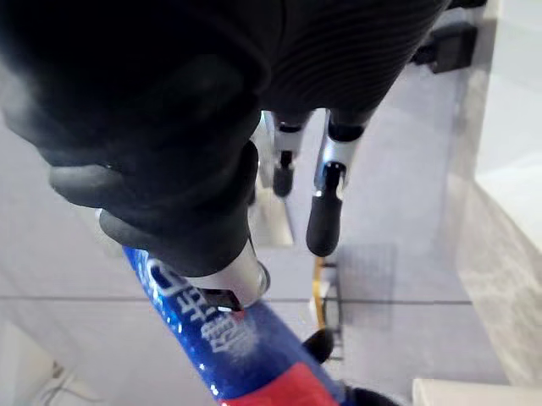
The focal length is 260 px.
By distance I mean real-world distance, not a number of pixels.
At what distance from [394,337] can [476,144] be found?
0.610m

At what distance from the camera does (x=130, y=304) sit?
866mm

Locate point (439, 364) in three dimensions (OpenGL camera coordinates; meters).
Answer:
(0.513, -0.443, -0.741)

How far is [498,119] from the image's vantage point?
291mm

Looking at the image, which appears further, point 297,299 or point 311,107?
point 297,299

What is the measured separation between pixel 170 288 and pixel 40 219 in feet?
2.902

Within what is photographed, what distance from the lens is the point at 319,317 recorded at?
1.832 ft

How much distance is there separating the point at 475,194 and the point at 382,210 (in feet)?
0.596

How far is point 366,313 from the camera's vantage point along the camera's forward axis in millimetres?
697

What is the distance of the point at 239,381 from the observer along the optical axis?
0.111m

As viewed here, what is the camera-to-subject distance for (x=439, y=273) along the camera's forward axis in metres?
0.569

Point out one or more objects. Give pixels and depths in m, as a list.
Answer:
- tube (225, 337): 0.119 m

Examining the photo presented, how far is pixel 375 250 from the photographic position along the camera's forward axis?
0.579m

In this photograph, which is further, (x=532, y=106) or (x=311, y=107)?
(x=532, y=106)

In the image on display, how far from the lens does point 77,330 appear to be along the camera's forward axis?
1.056 meters

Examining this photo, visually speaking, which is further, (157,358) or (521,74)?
(157,358)

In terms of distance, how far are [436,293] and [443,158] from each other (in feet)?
1.127

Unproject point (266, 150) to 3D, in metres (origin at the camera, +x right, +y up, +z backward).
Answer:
(0.005, 0.122, -0.501)
